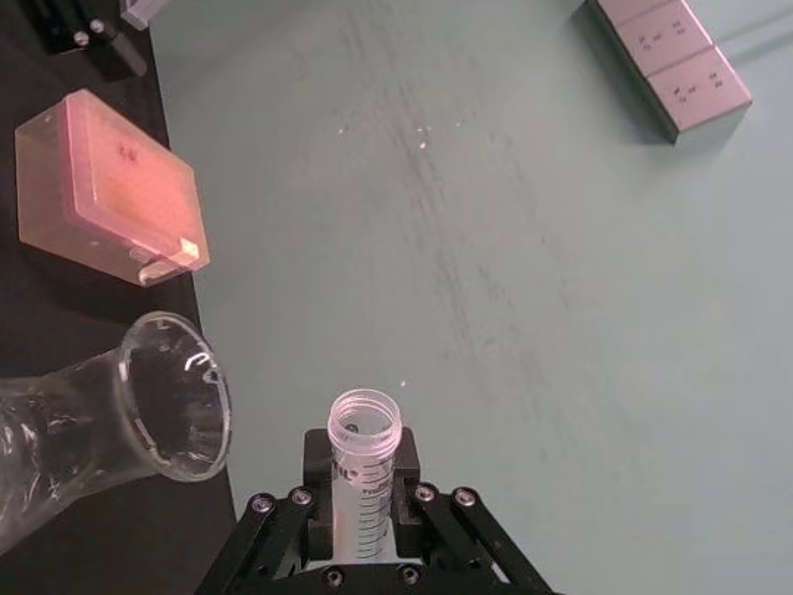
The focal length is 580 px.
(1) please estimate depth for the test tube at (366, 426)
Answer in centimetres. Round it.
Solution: 15 cm
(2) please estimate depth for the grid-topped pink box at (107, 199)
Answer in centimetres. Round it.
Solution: 32 cm
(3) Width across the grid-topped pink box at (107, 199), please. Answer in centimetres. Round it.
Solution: 12 cm
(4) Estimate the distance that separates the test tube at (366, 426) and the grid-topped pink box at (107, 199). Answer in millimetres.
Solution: 232 mm
